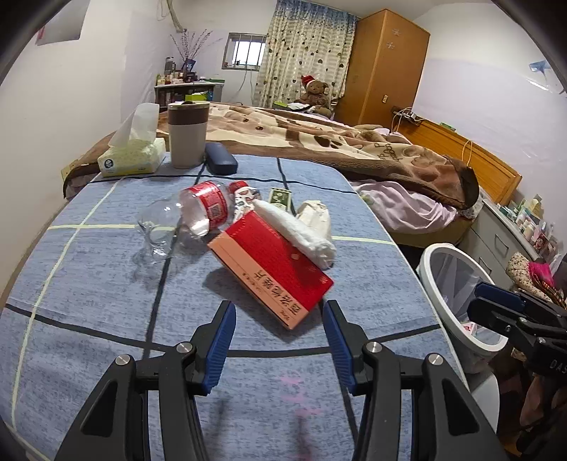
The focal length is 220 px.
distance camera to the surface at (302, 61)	188.1 cm
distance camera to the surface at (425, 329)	20.4 cm
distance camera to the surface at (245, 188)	26.5 cm
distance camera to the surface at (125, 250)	21.2 cm
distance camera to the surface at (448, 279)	37.3 cm
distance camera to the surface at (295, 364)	16.3 cm
